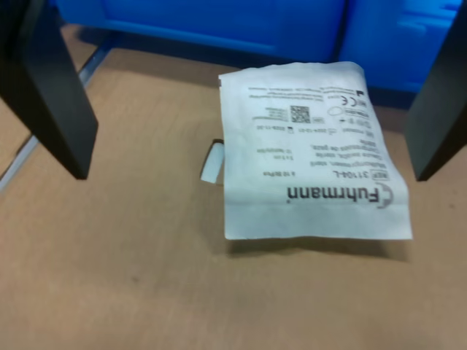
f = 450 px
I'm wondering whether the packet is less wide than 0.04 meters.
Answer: nope
